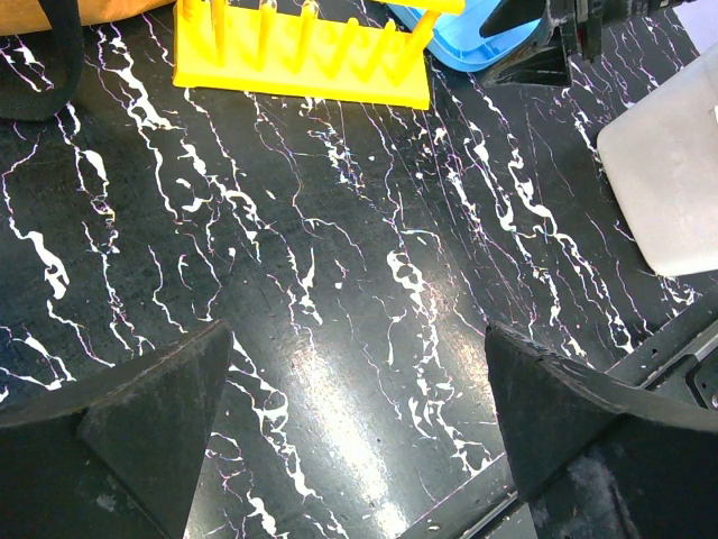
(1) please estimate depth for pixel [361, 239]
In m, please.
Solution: approx. 0.385 m
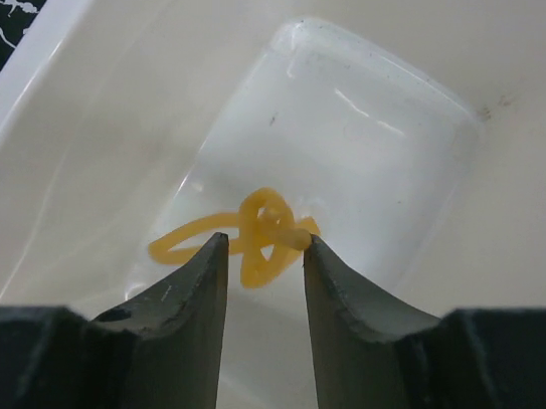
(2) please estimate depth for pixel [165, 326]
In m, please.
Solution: approx. 0.070 m
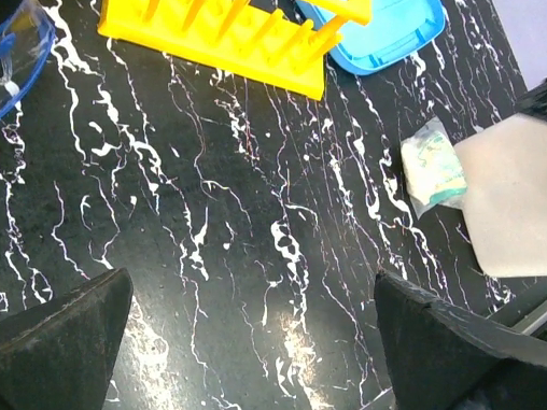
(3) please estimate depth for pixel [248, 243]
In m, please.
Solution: approx. 0.388 m
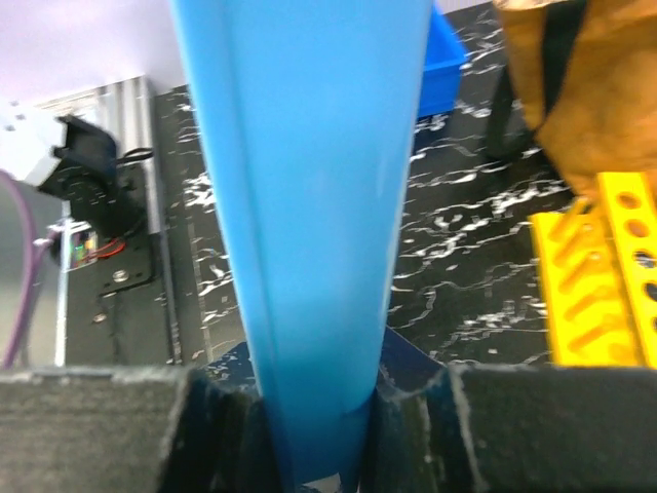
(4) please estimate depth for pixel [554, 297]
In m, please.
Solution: approx. 0.423 m
